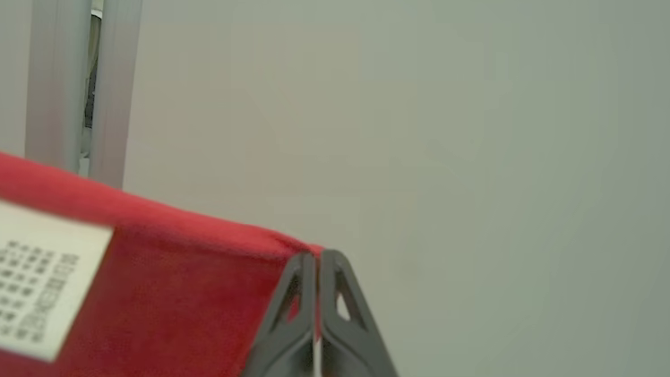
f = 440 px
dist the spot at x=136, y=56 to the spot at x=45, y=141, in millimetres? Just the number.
103

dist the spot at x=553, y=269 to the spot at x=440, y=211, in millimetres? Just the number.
122

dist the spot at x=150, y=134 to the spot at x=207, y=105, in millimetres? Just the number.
53

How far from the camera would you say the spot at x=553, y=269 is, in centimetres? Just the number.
41.5

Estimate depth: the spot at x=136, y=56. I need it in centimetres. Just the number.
35.1

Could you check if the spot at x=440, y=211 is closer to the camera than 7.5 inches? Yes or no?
no

